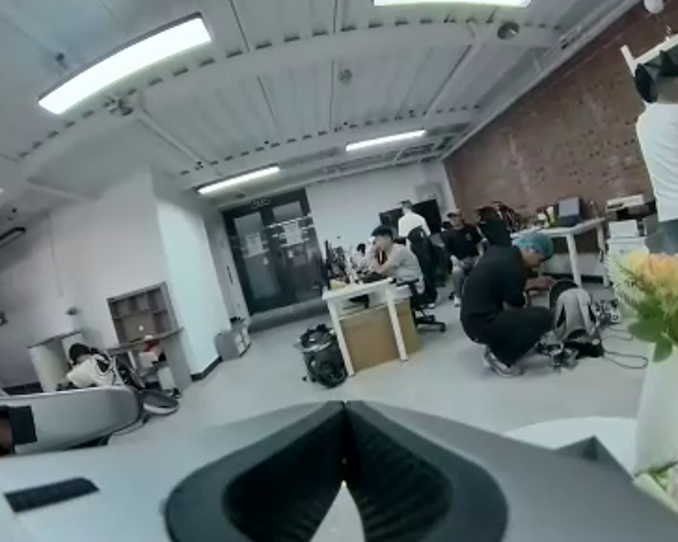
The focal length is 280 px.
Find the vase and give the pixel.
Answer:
(664,401)

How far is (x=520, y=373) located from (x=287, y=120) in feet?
11.805

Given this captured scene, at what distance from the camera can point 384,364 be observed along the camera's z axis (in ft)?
7.999

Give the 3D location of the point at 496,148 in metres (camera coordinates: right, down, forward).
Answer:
(2.453, -1.917, 3.799)

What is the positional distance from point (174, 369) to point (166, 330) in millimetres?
512

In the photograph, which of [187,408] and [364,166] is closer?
[187,408]

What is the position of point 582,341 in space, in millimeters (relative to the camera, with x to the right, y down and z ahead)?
(1706, 510, 1565)

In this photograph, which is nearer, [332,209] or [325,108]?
[325,108]

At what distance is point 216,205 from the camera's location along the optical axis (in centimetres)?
446.7

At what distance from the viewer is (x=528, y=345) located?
1.503 metres

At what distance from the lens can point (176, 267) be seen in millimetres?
3349

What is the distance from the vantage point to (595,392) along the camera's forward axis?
3.722ft

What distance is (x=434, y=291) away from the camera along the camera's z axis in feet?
9.271

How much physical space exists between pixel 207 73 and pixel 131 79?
0.637 metres

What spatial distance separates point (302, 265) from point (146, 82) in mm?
3259

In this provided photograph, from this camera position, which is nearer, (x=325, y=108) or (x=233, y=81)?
(x=233, y=81)

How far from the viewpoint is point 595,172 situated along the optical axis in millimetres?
2272

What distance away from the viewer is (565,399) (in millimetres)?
1203
